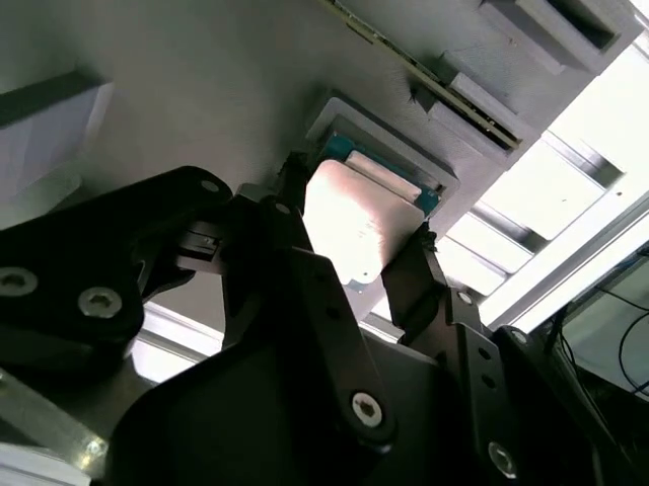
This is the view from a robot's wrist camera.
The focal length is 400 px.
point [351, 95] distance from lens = 6 in
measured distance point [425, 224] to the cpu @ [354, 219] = 1 in
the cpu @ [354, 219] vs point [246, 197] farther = the cpu @ [354, 219]
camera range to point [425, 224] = 6 in
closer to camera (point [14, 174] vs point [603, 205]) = point [14, 174]
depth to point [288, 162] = 5 in
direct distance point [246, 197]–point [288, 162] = 1 in
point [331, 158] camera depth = 5 in
